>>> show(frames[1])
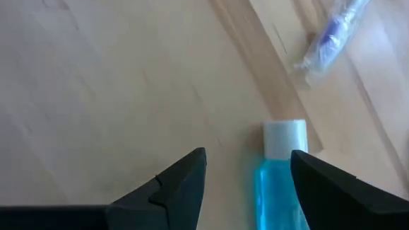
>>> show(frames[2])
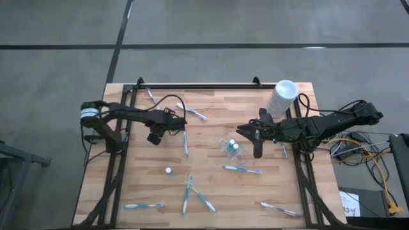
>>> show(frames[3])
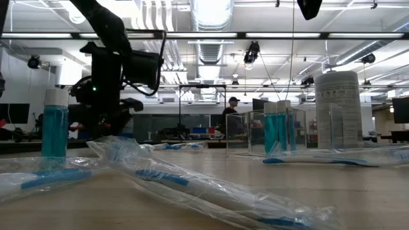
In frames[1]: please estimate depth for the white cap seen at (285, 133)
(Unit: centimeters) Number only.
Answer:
12.6
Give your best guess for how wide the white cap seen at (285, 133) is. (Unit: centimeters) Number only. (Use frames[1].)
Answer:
2.7
